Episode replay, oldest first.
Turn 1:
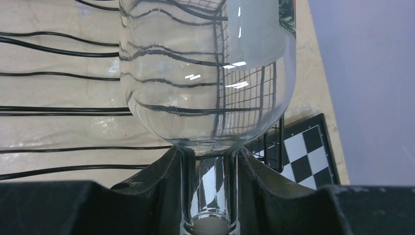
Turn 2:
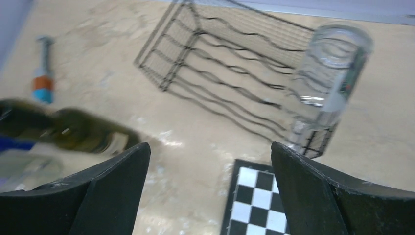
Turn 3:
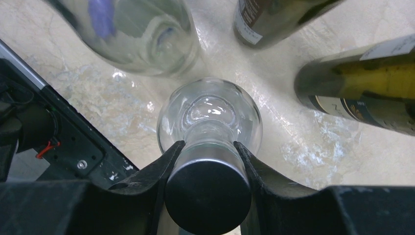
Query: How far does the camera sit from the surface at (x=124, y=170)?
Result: 32.6 centimetres.
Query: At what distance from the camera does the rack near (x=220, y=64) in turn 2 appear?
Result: 54.2 centimetres.
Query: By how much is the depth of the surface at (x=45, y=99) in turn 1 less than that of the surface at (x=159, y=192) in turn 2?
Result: 26.0 centimetres.
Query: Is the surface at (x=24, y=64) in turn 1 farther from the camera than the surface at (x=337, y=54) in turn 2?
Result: No.
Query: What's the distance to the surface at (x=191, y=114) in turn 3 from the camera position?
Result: 17.2 centimetres.
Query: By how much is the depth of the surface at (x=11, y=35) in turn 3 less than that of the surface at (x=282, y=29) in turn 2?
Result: 24.3 centimetres.
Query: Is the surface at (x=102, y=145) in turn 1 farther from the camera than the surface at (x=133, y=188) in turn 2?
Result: Yes.
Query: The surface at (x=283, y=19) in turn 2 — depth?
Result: 54.0 centimetres.
